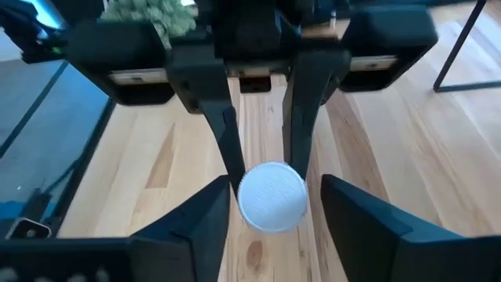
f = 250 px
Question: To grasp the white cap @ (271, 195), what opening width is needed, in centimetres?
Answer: 2.7 centimetres

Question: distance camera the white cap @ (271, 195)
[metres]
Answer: 0.095 metres

